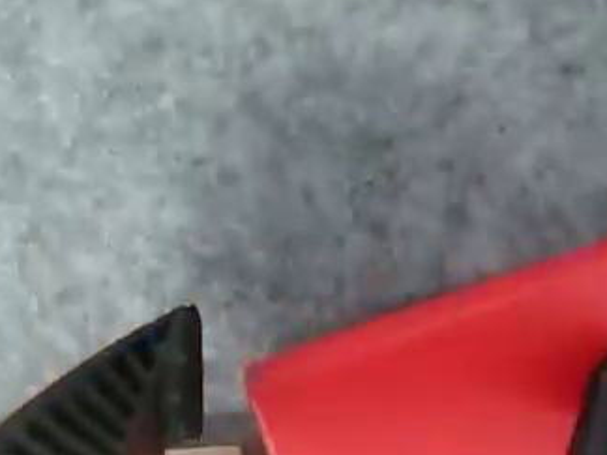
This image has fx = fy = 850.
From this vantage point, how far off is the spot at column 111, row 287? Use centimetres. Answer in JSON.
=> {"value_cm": 13.0}
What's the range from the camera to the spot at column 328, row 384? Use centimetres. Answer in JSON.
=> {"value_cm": 12.2}
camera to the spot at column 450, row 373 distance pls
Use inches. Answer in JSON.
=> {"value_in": 4.8}
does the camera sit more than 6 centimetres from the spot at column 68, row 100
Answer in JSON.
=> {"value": true}
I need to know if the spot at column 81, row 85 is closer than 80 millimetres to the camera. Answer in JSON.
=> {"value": false}
